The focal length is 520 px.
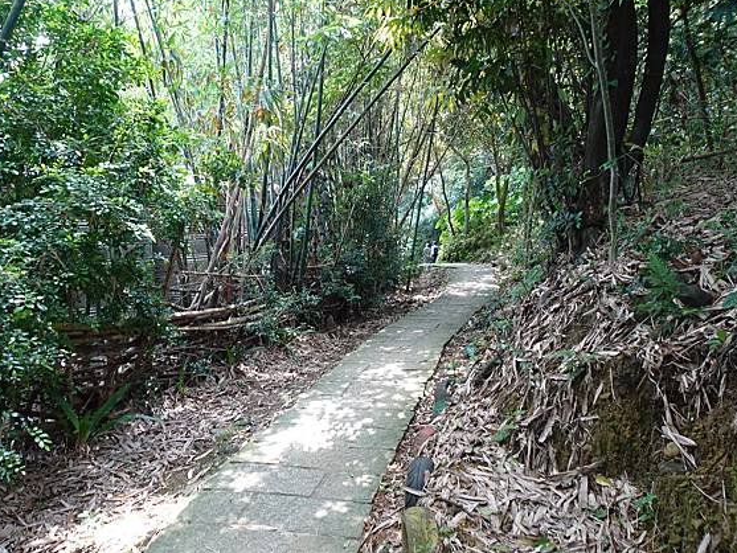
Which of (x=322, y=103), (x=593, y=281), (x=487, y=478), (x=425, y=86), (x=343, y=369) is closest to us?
(x=487, y=478)

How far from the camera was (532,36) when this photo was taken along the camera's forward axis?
9.62ft

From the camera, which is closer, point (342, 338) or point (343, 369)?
point (343, 369)

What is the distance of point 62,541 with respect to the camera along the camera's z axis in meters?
2.09

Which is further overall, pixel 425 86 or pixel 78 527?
pixel 425 86

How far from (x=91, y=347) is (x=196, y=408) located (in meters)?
0.83

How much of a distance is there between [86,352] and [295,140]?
2.50 metres

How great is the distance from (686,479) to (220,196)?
3.74 metres

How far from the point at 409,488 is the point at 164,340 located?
2.01 metres

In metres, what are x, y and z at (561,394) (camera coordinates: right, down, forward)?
(0.74, 0.45, 2.00)

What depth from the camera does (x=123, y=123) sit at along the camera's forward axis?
116 inches

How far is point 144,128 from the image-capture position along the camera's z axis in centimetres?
298

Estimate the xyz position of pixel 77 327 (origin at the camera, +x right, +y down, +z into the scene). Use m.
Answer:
(-1.53, 0.27, 2.69)

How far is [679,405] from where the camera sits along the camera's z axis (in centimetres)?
164

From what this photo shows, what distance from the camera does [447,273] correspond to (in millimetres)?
9547

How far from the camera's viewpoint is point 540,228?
3.91 metres

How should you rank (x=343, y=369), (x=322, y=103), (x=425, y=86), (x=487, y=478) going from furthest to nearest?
(x=425, y=86)
(x=322, y=103)
(x=343, y=369)
(x=487, y=478)

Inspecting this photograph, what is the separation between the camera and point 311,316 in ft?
17.8

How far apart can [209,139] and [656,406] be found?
337 cm

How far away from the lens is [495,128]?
5792 mm

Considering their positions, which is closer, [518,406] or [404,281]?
[518,406]

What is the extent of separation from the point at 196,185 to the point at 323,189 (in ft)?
7.65

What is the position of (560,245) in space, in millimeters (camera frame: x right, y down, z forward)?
(1174, -190, 3204)
